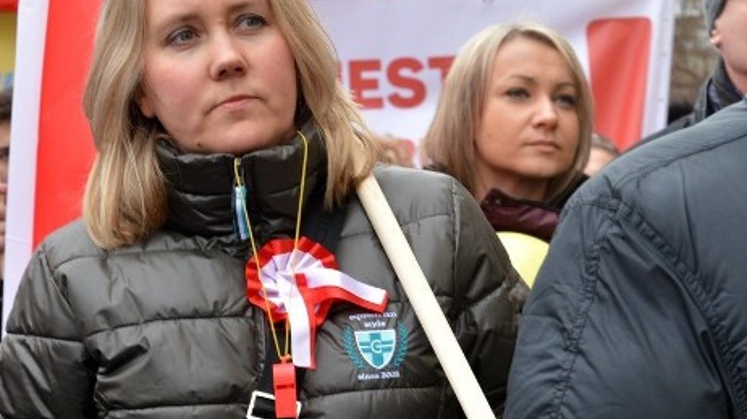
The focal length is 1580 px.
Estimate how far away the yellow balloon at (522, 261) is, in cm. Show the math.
Endpoints: (529, 235), (529, 287)
Physical size ≈ 11.4 cm
Size in the image = 287 - 235 = 52 px
Distance = focal length · physical size / size in the image = 1580 · 11.4 / 52 = 346.4 cm
